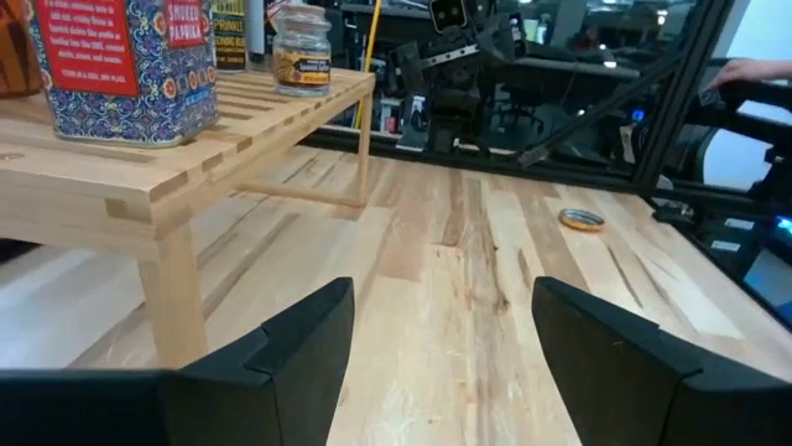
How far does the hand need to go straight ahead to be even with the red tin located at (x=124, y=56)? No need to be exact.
Around 0.06 meters forward.

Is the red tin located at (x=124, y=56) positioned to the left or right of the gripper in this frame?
The answer is left.

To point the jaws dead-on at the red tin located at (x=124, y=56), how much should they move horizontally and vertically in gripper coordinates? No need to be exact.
It's 0.11 meters left and 0.06 meters up.

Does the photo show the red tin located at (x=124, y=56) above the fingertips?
Yes.

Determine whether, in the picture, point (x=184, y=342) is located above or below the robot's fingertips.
Point (x=184, y=342) appears below the robot's fingertips in the picture.

